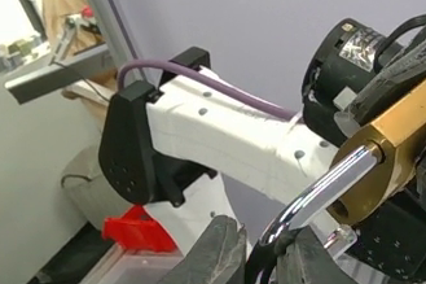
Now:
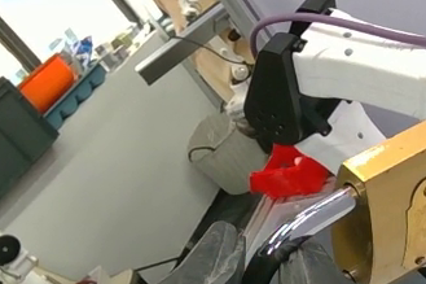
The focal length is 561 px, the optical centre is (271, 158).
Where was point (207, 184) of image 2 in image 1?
[75, 214]
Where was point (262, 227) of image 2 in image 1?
[103, 277]
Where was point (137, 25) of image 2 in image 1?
[42, 36]
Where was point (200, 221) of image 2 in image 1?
[56, 252]
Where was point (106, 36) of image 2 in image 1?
[4, 39]
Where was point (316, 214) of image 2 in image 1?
moved
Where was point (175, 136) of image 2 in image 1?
[52, 158]
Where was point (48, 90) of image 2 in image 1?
out of view
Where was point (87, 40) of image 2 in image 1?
out of view
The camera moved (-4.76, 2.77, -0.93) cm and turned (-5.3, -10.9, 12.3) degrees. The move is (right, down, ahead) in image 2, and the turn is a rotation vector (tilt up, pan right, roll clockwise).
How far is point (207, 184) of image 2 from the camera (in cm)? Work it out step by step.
Same point in image 1: (75, 214)
Lens distortion: small
Without the rotation = (75, 214) rotated by (5.3, 10.9, -12.3) degrees = (199, 188)
Parallax in x = 199 - 207 = -8 px, too small to triangulate
Depth by eye ≈ 309.9 cm
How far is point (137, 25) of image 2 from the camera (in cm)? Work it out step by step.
Same point in image 1: (42, 36)
Lens distortion: small
Without the rotation = (42, 36) rotated by (5.3, 10.9, -12.3) degrees = (130, 29)
Parallax in x = 130 - 137 = -7 px, too small to triangulate
Depth by eye ≈ 330.2 cm
